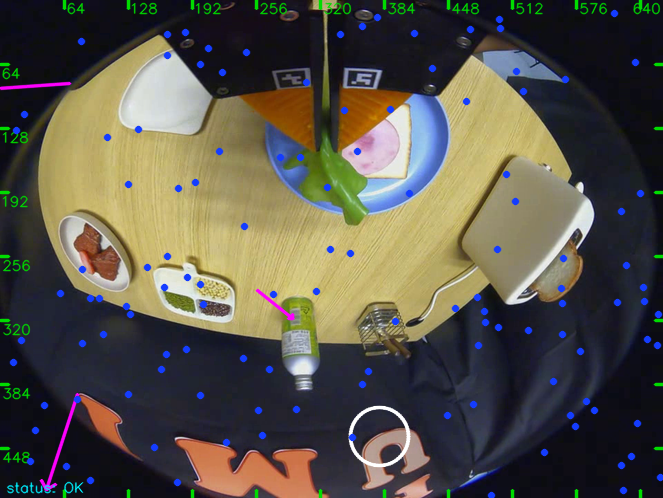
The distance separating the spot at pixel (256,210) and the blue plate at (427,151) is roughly 23.8 cm.
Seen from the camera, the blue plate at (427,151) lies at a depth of 23.9 cm.
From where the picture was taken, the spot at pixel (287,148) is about 21.5 cm away.
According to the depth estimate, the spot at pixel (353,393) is 61.9 cm from the camera.
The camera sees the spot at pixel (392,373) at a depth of 78.9 cm.
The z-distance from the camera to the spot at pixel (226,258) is 33.2 cm.
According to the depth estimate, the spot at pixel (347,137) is 11.8 cm from the camera.
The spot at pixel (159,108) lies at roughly 14.4 cm from the camera.
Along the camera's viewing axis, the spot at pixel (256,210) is 28.4 cm out.
